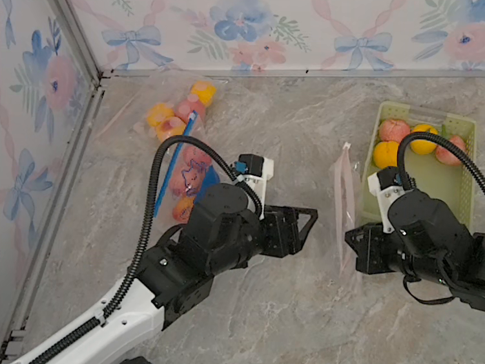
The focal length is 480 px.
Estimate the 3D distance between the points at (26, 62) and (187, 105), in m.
0.33
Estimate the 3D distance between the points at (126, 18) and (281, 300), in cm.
72.7
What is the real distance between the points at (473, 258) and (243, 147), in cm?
62.0
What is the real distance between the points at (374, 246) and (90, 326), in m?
0.36
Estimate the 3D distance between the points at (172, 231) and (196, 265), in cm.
5.3
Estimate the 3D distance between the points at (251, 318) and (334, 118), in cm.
48.7
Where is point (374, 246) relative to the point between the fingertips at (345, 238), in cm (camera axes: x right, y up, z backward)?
3.1, 1.4, 9.9
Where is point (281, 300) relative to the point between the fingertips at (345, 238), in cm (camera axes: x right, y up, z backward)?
-10.3, -13.9, -11.4
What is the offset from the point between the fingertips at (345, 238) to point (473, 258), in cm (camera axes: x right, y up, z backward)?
13.1, 2.2, 19.2
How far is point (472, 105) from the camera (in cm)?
116.9
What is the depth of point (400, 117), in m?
1.08
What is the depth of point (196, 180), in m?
0.92
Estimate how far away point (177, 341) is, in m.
0.83
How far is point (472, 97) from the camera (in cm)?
118.1
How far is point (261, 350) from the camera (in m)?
0.82
